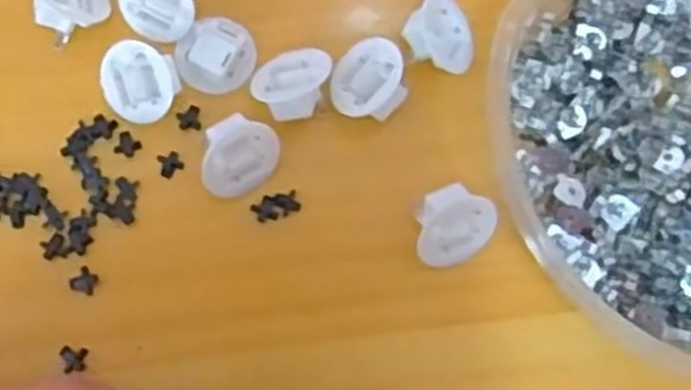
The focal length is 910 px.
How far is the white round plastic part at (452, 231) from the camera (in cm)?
34.3
